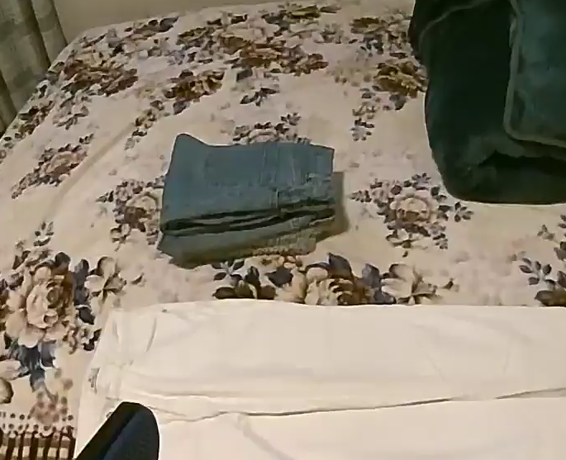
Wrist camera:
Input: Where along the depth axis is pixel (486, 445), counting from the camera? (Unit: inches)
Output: approximately 25.5 inches
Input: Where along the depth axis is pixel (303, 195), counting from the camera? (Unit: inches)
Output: approximately 34.2 inches
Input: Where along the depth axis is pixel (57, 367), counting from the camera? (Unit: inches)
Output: approximately 33.0 inches
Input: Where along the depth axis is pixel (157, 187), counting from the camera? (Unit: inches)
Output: approximately 44.2 inches
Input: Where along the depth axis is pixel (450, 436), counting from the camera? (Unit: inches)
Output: approximately 26.2 inches
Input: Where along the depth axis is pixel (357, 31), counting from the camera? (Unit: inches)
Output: approximately 59.6 inches
